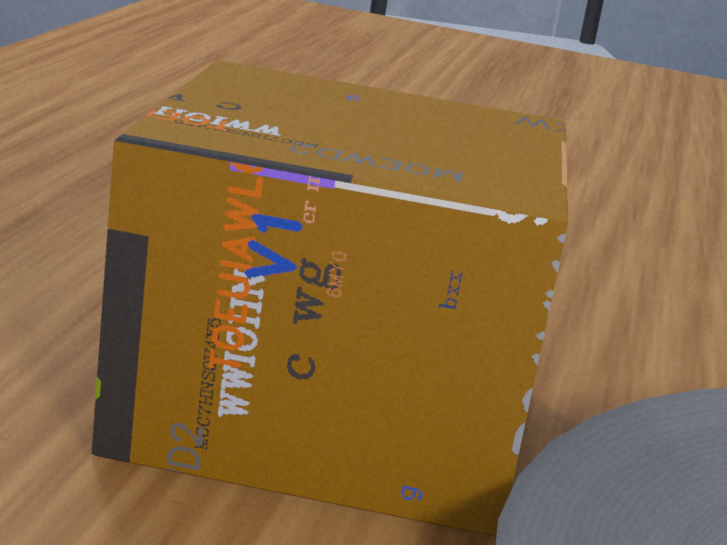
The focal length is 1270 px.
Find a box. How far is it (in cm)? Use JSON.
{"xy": [330, 292], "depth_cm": 30.0}
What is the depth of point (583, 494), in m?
0.312
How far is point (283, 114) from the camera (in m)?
0.333
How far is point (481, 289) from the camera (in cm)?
29.4
